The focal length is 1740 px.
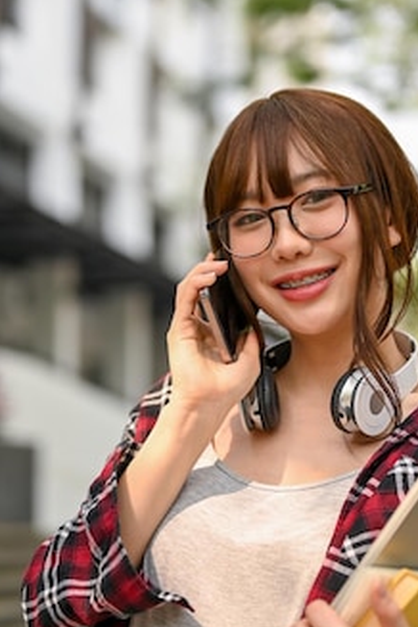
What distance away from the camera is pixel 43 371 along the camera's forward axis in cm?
2395

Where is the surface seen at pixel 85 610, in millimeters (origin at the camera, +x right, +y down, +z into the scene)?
(-158, 379, 2222)

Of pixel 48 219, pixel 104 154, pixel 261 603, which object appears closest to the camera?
pixel 261 603

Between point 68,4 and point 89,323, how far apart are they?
262 inches

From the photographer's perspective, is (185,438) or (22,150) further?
(22,150)

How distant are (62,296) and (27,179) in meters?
2.07

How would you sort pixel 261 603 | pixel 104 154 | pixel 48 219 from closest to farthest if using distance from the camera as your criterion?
pixel 261 603 < pixel 48 219 < pixel 104 154

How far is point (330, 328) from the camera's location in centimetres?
230

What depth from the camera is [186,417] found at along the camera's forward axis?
2265 mm

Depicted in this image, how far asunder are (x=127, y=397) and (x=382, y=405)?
3145 centimetres

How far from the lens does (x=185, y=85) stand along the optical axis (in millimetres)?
34626

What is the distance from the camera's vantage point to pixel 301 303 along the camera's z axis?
7.45ft

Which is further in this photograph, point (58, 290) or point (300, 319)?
point (58, 290)

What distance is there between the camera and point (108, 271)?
3133 centimetres

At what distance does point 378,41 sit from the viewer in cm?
2053

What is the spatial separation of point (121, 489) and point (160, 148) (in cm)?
3363

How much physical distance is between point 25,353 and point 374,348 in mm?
26791

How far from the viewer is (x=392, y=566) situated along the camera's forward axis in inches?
75.7

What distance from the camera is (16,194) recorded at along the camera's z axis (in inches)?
918

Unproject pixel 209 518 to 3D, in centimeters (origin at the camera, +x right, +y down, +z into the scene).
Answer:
(0, 26, 225)

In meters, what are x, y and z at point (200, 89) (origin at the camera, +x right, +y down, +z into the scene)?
(-0.16, -4.09, 31.69)

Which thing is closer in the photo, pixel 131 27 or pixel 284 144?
pixel 284 144

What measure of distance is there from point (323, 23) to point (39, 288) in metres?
6.60
